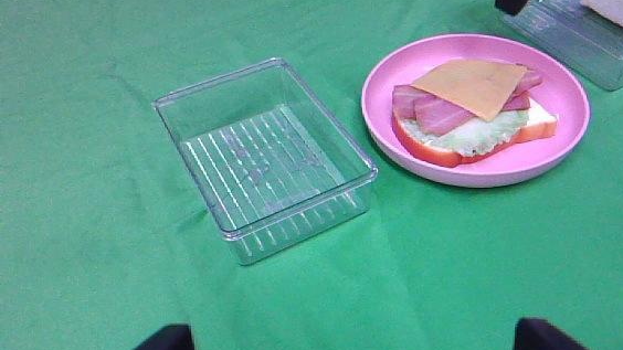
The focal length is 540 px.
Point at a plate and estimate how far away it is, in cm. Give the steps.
Pixel: (560, 92)
Endpoints: (362, 110), (589, 110)
Apparent size = 589 − 362 = 227 px
Real size ≈ 20.8 cm
Distance from the camera = focal length × real size ÷ apparent size = 540 × 20.8 ÷ 227 = 49.5 cm
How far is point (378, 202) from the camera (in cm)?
47.7
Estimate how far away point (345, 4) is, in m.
0.697
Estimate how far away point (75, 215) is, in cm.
47.8
